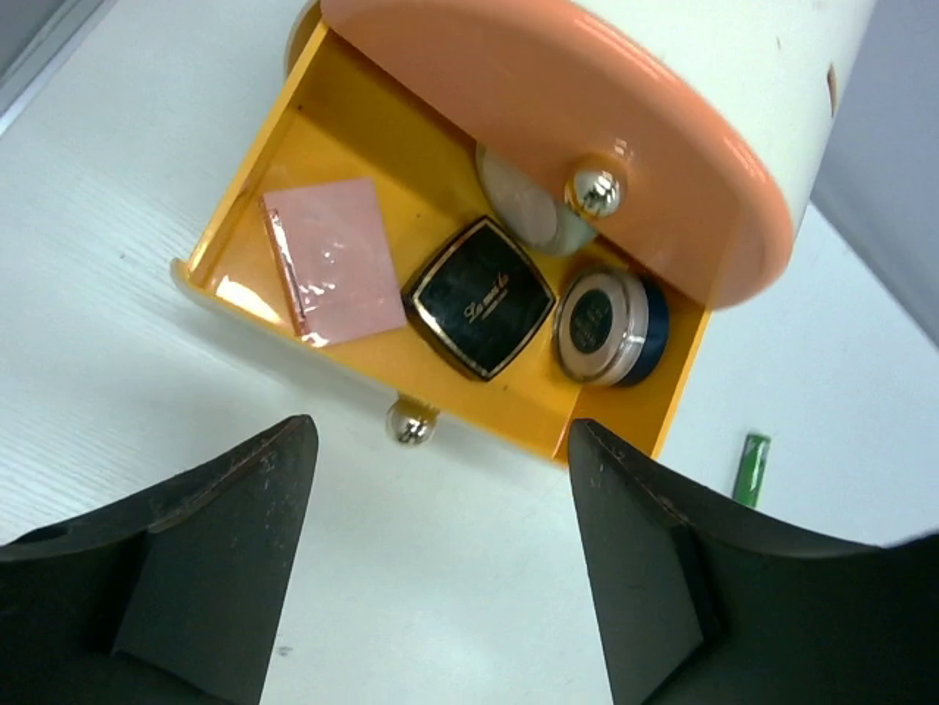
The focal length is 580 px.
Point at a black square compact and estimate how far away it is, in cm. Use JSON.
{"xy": [480, 297], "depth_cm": 29.0}
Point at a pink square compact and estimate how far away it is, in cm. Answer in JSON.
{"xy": [335, 259], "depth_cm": 27.0}
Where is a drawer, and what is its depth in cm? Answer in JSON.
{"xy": [317, 116], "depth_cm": 26.9}
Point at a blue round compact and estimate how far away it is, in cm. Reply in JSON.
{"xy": [609, 323], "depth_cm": 28.5}
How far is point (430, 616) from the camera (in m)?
0.406
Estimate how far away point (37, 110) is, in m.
0.307
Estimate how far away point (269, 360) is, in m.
0.358
